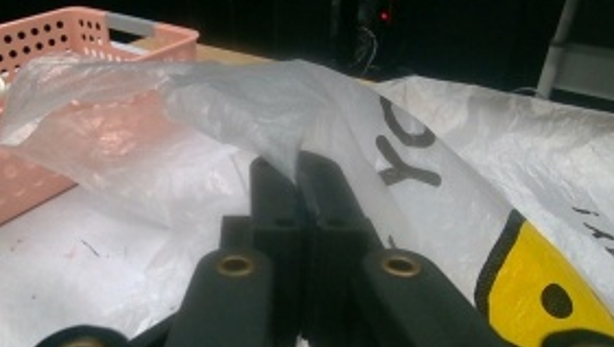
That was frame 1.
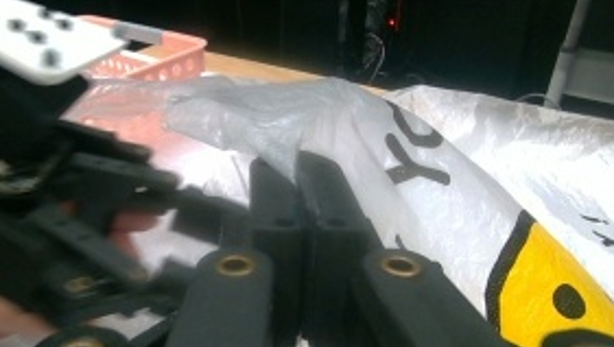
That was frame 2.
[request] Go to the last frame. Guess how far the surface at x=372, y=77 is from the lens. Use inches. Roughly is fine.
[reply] ~77 inches
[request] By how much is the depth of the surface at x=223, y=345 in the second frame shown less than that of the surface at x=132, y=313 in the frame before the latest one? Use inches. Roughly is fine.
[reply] 8 inches
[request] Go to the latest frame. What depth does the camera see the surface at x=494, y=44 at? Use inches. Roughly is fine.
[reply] ~66 inches
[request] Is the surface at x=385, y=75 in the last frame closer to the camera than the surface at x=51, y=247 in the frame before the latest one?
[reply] No
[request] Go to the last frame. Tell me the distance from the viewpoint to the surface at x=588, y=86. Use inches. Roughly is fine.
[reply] ~60 inches
